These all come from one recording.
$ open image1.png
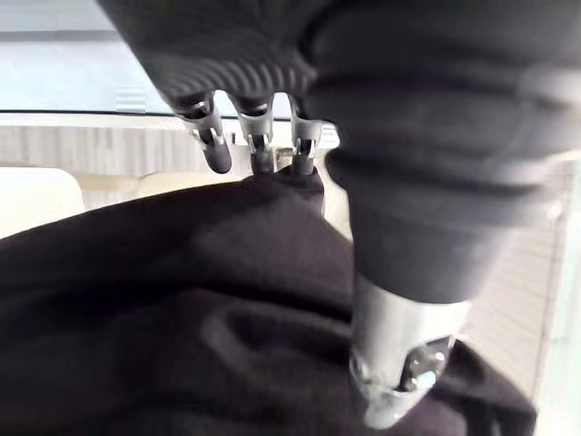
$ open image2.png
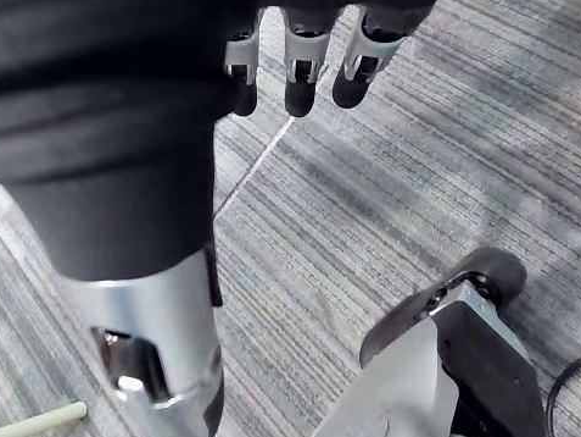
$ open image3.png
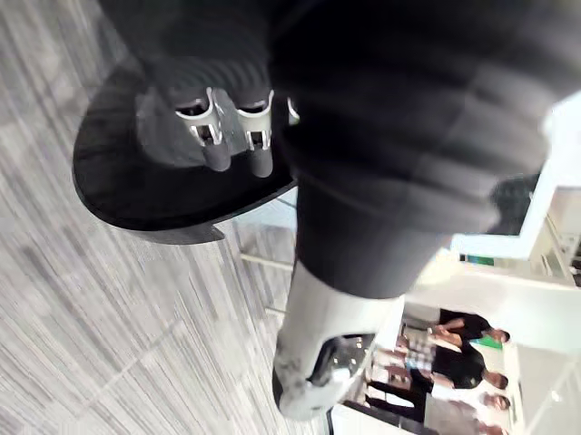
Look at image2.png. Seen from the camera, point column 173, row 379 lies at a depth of 7.2 cm.
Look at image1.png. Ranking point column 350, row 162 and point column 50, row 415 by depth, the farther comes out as point column 50, row 415.
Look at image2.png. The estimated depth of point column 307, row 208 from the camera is 46.5 cm.
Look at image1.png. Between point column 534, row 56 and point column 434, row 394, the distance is 10.9 cm.
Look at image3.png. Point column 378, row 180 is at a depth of 5.7 cm.
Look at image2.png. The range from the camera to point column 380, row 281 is 43.0 cm.
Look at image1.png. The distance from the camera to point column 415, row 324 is 6.7 cm.
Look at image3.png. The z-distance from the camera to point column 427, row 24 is 4.2 cm.
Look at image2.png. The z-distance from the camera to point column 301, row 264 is 45.6 cm.
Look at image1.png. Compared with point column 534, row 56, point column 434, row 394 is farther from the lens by 6.5 cm.
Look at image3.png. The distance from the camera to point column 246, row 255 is 98.6 cm.
